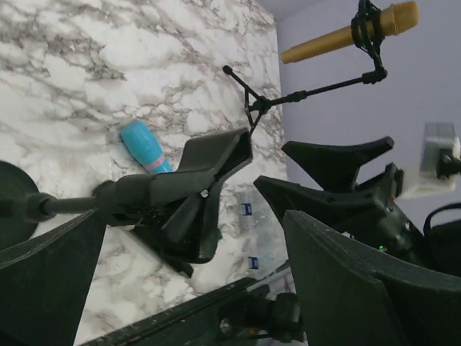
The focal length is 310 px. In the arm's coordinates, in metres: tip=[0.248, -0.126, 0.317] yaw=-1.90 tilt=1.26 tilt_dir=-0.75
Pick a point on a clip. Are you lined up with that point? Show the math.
Clip: pixel (200, 182)
Spot straight below the gripper: (196, 217)
Gap right in the image ≈ -0.006 m
Gap up in the image ≈ 0.015 m
Image right, in the arm's axes = (cos(yaw), sin(yaw)) = (cos(-1.90), sin(-1.90)) = (-0.323, -0.946)
Image up, in the arm's axes = (-sin(yaw), cos(yaw)) = (0.946, -0.323)
Move = gap right · image right + gap up · image up = -0.006 · (-0.323, -0.946) + 0.015 · (0.946, -0.323) = (0.016, 0.001) m
Target = tip + move = (0.248, -0.126) + (0.016, 0.001) = (0.264, -0.125) m
Distance to move = √(0.016² + 0.001²) = 0.016 m
Lined up (within 0.02 m)? 0.016 < 0.02, so yes
